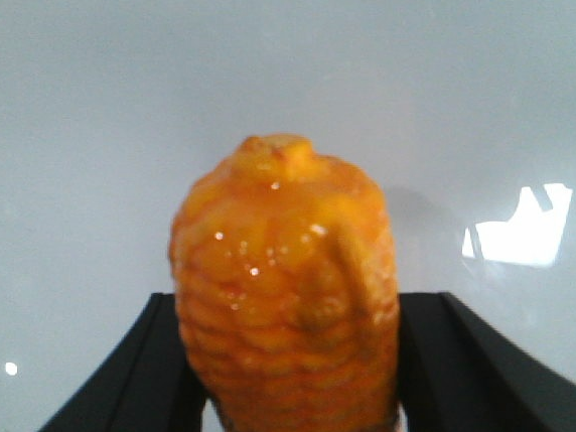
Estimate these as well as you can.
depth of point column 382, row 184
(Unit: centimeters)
About 14.5 centimeters from the camera.
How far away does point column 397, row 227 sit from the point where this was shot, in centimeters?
Depth: 15.0 centimeters.
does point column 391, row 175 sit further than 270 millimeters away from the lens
no
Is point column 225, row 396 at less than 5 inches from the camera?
yes
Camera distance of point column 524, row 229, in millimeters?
About 141 millimeters.
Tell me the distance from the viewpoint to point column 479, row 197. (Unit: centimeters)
Point column 479, row 197 sits about 14.0 centimeters away.
